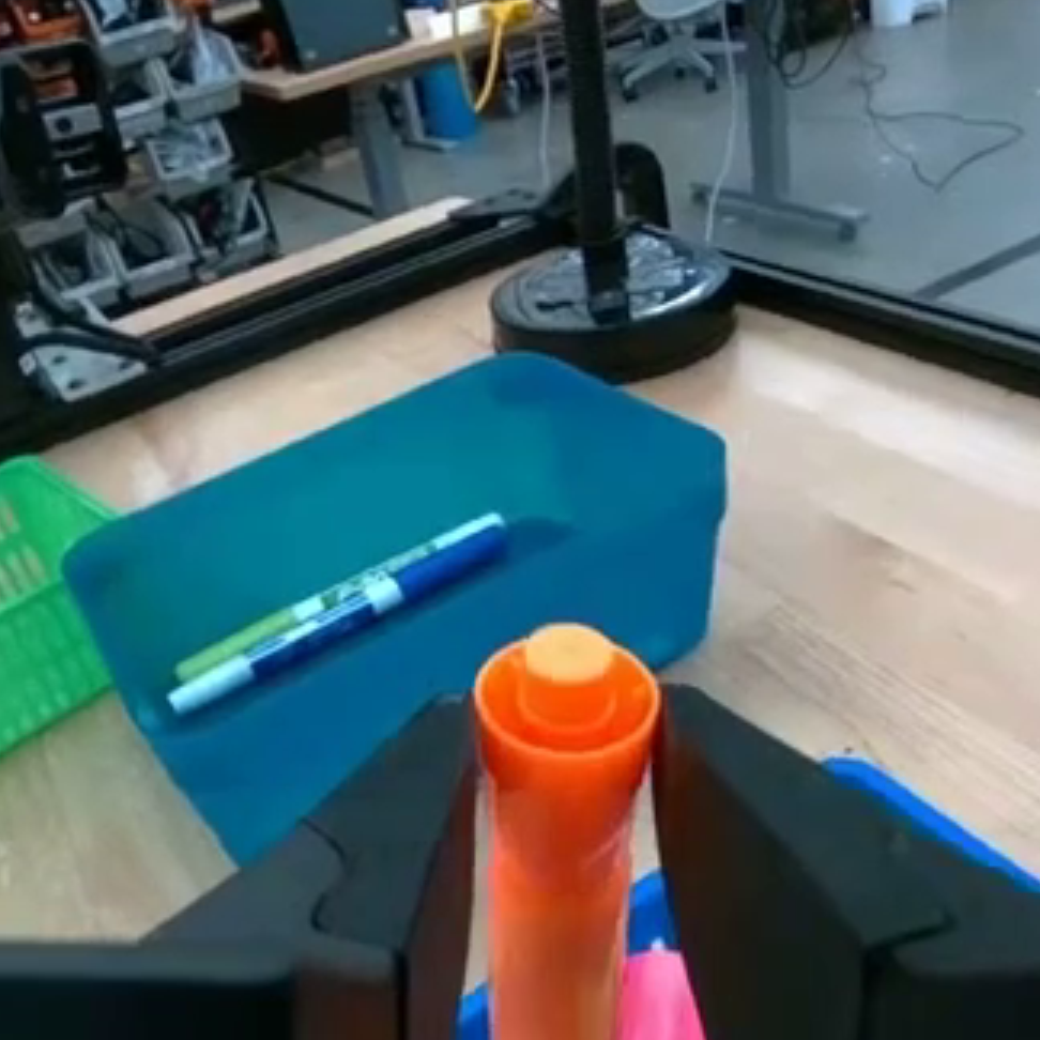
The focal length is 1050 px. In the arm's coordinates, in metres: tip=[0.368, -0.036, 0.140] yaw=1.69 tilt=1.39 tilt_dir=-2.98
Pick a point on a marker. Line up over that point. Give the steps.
Marker: at (566, 810)
Where the gripper would land: (553, 725)
Error right in the image ≈ 0.000 m
Error up in the image ≈ -0.007 m
Image right, in the arm's axes = (cos(yaw), sin(yaw)) = (cos(1.69), sin(1.69)) = (-0.119, 0.993)
Image up, in the arm's axes = (-sin(yaw), cos(yaw)) = (-0.993, -0.119)
Move = error right × image right + error up × image up = 0.000 × (-0.119, 0.993) + (-0.007) × (-0.993, -0.119) = (0.007, 0.001) m
New position = tip + move = (0.368, -0.036) + (0.007, 0.001) = (0.375, -0.035) m
Distance to move = √(0.007² + 0.001²) = 0.007 m
Lined up to begin with (within 0.02 m)? 0.007 < 0.02, so yes
